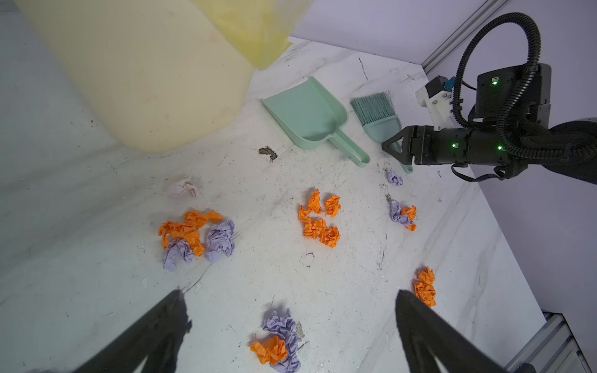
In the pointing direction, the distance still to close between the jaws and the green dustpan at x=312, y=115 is 36.7 cm.
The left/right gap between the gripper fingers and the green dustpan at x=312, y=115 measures 4.2 cm to the right.
